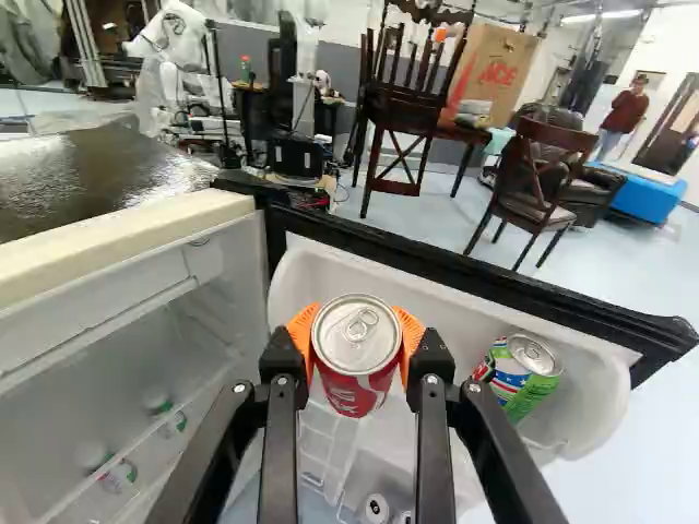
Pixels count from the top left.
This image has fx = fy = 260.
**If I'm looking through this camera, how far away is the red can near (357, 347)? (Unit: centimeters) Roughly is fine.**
17 cm

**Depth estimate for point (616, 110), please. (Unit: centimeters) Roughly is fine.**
464 cm

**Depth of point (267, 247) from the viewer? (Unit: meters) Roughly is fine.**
0.37 m

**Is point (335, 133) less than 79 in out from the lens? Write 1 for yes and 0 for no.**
0

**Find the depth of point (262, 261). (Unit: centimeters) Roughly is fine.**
38 cm

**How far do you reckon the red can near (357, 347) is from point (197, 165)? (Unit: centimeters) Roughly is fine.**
37 cm

